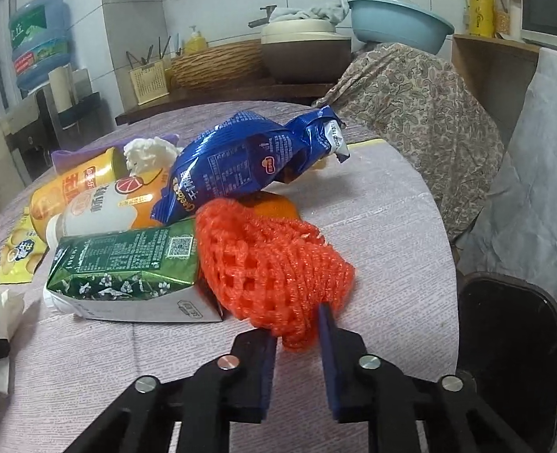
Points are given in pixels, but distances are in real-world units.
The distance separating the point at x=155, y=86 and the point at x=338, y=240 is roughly 105cm.
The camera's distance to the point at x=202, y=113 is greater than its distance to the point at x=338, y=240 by 31cm.
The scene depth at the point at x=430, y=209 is 20cm.
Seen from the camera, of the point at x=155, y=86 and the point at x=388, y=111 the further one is the point at x=155, y=86.
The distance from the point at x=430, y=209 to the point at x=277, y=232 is 15cm.
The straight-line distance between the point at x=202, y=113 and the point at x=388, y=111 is 48cm.
